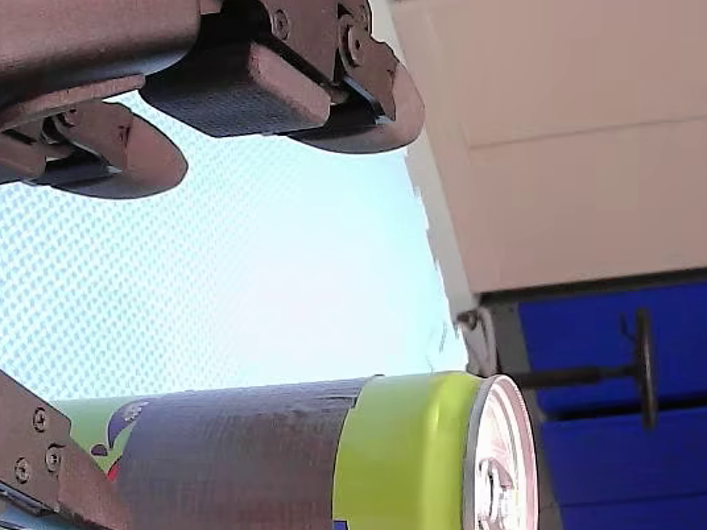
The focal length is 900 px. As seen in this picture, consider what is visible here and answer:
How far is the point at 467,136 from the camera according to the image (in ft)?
8.132

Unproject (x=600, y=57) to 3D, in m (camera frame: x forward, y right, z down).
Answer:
(2.246, 0.680, -0.568)

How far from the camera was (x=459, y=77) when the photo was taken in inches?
94.92

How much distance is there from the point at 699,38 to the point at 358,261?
1990mm

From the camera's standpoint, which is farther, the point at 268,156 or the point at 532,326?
the point at 532,326

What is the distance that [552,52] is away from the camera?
229.0 centimetres

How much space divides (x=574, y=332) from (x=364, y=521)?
8.433 feet

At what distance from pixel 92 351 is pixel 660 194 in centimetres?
229.6

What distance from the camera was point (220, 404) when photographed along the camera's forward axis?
0.181 m

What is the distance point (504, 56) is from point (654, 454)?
1407mm

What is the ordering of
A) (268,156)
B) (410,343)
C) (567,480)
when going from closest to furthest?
1. (268,156)
2. (410,343)
3. (567,480)

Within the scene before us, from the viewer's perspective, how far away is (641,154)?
7.604 feet

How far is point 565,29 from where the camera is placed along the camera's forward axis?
225.2 cm

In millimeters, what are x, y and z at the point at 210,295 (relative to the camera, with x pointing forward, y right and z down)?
(343, -55, 12)

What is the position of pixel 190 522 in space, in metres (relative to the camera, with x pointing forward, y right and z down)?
(0.163, -0.031, 0.049)

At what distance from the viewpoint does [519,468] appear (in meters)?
0.178

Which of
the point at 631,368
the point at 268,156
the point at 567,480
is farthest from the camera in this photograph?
the point at 567,480

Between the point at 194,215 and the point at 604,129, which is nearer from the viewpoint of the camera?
the point at 194,215

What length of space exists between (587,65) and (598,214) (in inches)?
17.15

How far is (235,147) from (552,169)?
2154 mm

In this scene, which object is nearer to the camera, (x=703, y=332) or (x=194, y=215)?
(x=194, y=215)

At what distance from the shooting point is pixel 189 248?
1.094ft

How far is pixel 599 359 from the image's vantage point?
262.5cm
